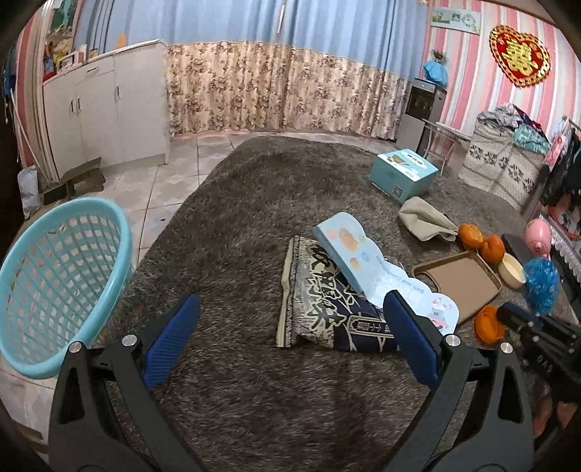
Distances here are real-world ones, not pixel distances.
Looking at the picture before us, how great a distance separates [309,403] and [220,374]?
0.056m

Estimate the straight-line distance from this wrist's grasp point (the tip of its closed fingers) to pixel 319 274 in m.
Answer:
0.043

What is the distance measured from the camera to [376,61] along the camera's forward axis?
1898mm

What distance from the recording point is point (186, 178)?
4.218ft

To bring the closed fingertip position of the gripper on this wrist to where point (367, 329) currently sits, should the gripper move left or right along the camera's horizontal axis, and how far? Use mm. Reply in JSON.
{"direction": "right", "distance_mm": 52}

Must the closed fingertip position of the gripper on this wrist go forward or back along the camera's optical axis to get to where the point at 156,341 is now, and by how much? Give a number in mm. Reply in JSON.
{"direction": "back", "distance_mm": 66}

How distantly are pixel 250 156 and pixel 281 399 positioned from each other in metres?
0.320

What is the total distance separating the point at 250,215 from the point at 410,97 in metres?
3.012

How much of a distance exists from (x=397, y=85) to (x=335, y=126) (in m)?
1.031

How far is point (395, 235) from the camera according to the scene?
0.240 meters

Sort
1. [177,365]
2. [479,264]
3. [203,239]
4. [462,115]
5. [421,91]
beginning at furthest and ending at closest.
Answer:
[421,91] > [462,115] > [479,264] > [203,239] > [177,365]

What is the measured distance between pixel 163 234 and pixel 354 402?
0.220 m

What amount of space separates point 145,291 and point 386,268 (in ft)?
0.670

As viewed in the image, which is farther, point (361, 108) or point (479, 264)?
point (361, 108)

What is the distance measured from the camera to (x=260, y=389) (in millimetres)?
109

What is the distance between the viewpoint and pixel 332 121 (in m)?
2.341

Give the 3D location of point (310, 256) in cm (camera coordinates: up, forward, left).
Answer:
(-2.0, 17.9, -1.7)

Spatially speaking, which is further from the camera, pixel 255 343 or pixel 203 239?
pixel 203 239

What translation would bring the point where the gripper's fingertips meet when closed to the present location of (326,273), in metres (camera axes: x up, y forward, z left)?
(0.002, 0.040, -0.029)

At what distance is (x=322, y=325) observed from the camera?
0.443ft

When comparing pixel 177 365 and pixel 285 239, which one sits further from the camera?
pixel 285 239

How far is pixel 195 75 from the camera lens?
1532mm

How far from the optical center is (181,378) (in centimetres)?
10.4

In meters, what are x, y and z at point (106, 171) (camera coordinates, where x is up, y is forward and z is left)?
(0.448, 1.208, 1.363)

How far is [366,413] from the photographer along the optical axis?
0.100 metres

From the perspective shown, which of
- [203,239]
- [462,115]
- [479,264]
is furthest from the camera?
[462,115]

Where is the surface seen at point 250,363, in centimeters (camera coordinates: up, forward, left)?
(-8.2, 12.1, 2.5)
